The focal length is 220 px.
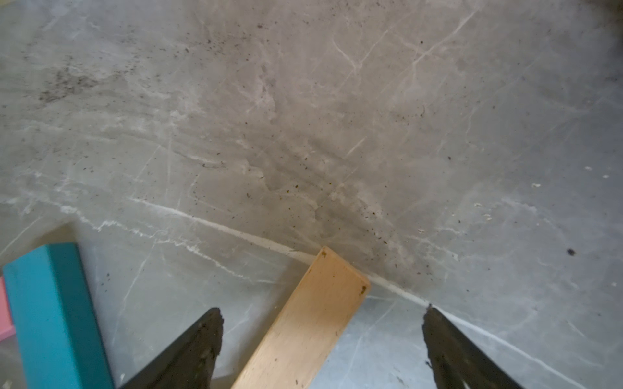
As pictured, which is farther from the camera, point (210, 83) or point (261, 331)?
point (210, 83)

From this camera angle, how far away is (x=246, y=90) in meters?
0.145

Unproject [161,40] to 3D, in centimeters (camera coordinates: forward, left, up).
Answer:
(15.5, 11.1, 10.3)

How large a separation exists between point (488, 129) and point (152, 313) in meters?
0.224

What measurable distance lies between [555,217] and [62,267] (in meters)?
0.278

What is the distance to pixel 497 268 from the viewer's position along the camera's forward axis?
4.69 inches

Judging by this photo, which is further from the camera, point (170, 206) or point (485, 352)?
point (170, 206)

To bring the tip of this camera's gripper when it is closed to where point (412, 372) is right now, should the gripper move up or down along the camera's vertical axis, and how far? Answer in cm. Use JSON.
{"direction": "down", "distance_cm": 3.7}

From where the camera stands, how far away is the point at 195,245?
0.133m

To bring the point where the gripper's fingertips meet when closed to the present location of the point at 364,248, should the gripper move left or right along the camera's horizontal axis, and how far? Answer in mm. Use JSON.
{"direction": "right", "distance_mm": 26}

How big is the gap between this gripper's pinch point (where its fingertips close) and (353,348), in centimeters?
4.1

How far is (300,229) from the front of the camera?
13.0 cm

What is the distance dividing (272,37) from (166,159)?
10.3cm

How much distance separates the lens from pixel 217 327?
3.74 inches

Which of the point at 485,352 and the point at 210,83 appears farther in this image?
the point at 210,83

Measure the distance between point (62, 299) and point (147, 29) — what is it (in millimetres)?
169

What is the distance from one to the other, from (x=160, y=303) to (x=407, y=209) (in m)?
0.155

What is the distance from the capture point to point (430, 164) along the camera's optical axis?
12.9 cm

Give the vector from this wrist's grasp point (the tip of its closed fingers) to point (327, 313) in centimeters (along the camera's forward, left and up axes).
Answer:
(1.2, -0.4, -0.3)

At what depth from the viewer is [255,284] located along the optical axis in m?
0.128

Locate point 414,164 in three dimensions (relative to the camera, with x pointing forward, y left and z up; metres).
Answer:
(0.130, -0.057, 0.018)

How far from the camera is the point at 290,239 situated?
0.130 m

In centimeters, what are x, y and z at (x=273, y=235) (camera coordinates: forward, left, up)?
(13.1, 2.7, -2.2)

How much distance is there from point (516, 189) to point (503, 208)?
13 mm

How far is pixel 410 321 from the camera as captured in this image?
119mm
